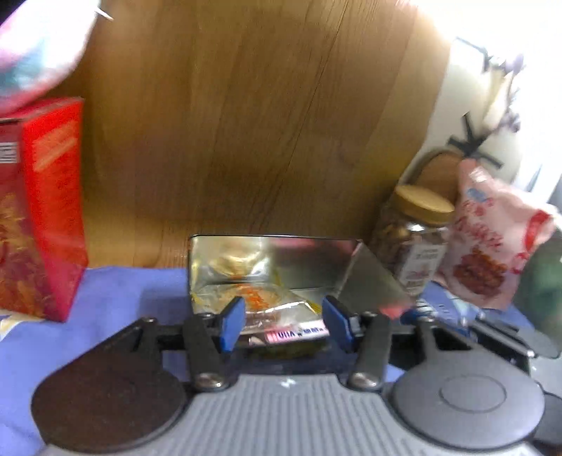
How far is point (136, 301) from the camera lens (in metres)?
0.239

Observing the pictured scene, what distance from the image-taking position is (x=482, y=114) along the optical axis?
32.2 centimetres

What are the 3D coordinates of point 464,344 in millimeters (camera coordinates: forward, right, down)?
(69, 60, 35)

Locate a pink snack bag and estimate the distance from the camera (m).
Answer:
[488,239], 0.345 m

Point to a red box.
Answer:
(42,210)

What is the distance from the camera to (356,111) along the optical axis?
0.883 ft

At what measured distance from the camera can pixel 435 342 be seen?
3.13 inches

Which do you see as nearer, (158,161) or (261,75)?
(261,75)

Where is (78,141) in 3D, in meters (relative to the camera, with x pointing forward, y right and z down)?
(0.183, -0.205, -0.099)

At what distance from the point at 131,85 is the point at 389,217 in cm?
34.7

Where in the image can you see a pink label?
(297,335)

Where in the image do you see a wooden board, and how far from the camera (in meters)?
[246, 123], 0.253 meters

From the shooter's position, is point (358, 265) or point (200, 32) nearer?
point (200, 32)

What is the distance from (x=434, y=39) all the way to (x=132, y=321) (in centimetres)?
48.2

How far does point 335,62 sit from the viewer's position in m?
0.227

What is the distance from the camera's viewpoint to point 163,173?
0.260 m

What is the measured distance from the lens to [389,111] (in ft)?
0.907

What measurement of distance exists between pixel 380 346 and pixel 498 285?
0.453m

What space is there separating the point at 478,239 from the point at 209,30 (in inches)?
18.74

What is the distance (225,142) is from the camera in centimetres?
26.0

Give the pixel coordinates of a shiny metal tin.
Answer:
(316, 263)

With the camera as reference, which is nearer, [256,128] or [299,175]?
[256,128]
